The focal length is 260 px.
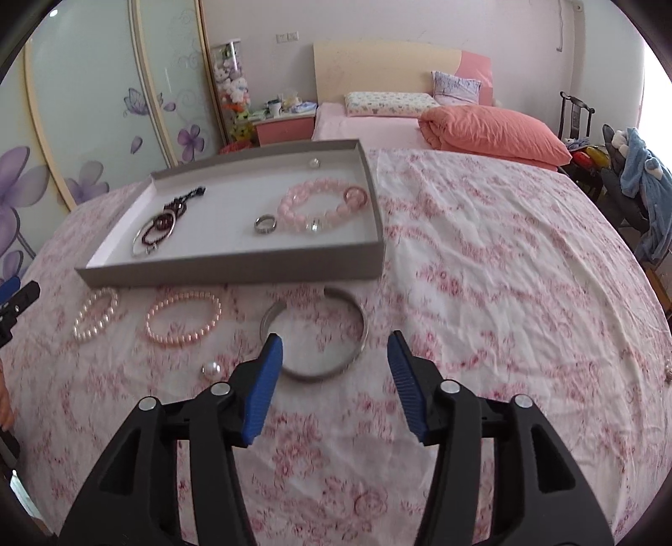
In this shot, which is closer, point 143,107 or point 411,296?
point 411,296

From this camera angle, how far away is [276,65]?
154.3 centimetres

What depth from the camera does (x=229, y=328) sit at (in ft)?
0.541

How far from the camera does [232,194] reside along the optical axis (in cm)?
28.5

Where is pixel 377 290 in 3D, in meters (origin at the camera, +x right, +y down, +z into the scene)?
(0.029, 0.013, 0.179)

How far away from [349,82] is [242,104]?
85.6cm

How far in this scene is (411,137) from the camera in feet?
3.838

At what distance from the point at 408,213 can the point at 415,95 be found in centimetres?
189.5

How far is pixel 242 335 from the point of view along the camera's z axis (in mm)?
161

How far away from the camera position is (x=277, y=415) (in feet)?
0.411

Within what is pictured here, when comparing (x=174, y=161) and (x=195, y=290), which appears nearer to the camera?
(x=195, y=290)

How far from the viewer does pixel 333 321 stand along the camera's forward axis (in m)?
0.165

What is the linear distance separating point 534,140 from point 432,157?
0.948 meters

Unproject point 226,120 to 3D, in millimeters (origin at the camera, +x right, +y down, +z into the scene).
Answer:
(-910, -1274, 1760)

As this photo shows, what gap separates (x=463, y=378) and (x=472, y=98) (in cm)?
222.3

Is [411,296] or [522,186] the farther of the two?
[522,186]

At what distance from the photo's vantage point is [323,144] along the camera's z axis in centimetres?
30.3

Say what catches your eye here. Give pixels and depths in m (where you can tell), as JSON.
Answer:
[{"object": "metal bangle", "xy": [315, 332]}, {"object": "chair", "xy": [623, 200]}, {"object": "pink bead bracelet", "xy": [319, 206]}, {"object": "white pearl bracelet", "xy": [94, 314]}, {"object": "silver ring", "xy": [266, 225]}, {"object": "grey tray", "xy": [235, 271], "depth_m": 0.176}]
